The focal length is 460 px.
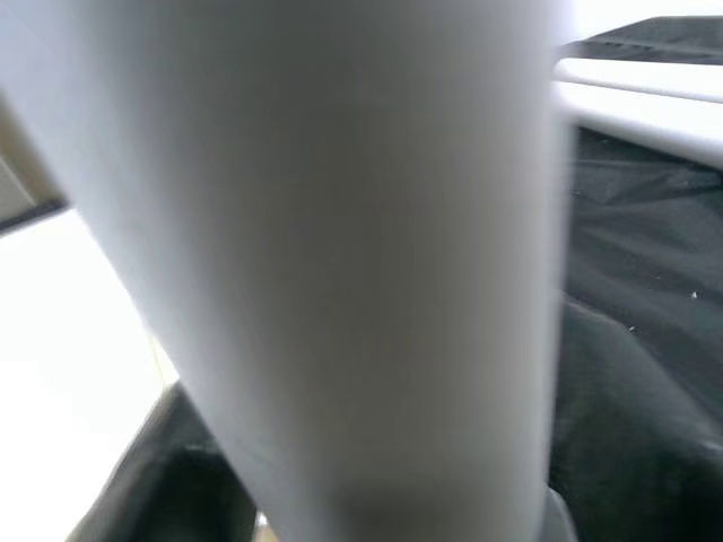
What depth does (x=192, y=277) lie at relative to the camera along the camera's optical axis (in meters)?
0.05

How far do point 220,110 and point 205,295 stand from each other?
22mm

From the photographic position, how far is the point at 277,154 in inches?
1.76

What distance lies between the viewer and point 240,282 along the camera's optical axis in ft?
0.17

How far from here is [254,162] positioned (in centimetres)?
4.5

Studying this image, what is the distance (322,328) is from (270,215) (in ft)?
0.05

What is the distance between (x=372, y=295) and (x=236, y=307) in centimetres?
1.6

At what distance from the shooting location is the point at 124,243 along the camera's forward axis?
0.06m

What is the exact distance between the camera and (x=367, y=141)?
44 mm

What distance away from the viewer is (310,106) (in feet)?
0.14

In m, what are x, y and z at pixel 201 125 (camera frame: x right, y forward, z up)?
(-0.016, 0.044, 0.014)

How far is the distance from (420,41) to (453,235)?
2.0 cm

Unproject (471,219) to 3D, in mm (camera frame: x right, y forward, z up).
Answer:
(12, 50, 5)

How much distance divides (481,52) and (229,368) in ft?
0.15

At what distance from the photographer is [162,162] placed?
47 mm

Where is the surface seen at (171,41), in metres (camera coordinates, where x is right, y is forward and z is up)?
(-0.018, 0.041, 0.021)

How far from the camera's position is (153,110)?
4.4cm
